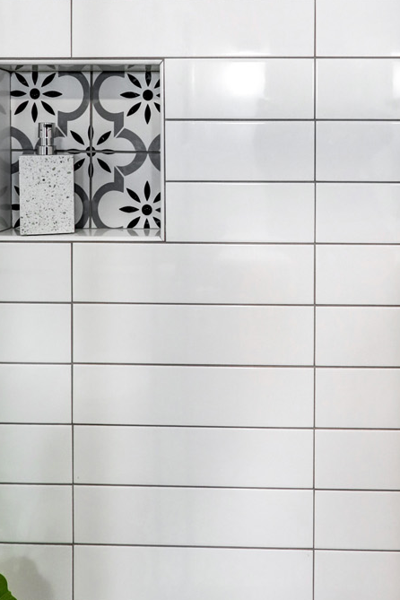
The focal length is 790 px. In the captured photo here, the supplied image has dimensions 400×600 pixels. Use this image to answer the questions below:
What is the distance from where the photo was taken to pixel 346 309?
4.62 ft

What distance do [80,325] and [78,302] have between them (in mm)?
40

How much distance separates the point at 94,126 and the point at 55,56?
17 centimetres

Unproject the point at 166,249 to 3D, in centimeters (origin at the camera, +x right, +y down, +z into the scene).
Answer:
(-6, -9, 143)

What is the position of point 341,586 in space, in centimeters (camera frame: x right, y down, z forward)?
(25, 49, 150)

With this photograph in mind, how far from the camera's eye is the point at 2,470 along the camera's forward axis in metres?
1.54

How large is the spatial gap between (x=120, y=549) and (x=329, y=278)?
2.01ft

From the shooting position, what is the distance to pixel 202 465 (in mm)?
1490

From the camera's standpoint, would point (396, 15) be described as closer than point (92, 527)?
Yes

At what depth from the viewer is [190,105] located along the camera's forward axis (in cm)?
137

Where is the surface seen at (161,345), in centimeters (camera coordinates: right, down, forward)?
(-7, 8, 146)

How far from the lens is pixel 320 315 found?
142 centimetres

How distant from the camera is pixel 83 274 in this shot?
4.79 ft

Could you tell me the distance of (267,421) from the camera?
146cm

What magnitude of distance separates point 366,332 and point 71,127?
677 mm

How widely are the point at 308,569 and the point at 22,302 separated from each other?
2.27ft

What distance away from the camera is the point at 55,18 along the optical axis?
54.1 inches

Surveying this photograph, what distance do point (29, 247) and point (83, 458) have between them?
15.4 inches

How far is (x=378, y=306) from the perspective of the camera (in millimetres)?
1399
